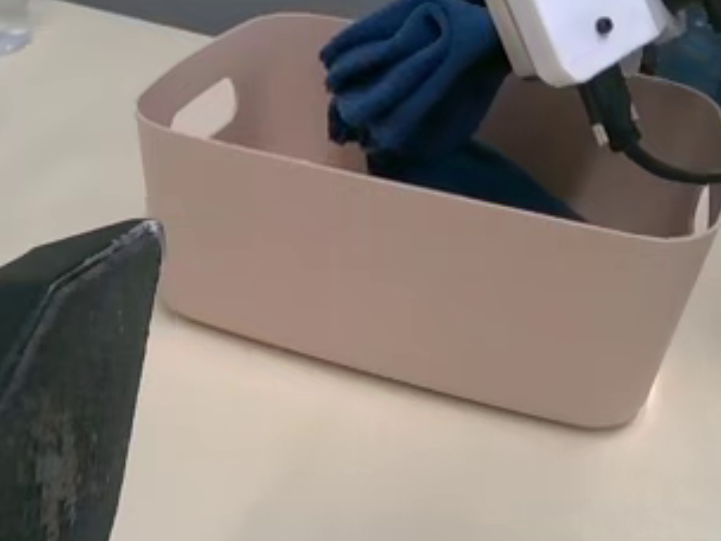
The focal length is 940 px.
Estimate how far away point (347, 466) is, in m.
0.338
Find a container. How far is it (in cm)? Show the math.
Pixel: (501, 307)
Edges: (141, 133), (686, 299)
Size in the image = √((686 - 141)² + (299 - 133)²) = 570 px
Physical size ≈ 20.9 cm
Distance from the camera = focal length · physical size / size in the image = 940 · 20.9 / 570 = 34.5 cm
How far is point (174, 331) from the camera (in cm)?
39.8
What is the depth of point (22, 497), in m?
0.065
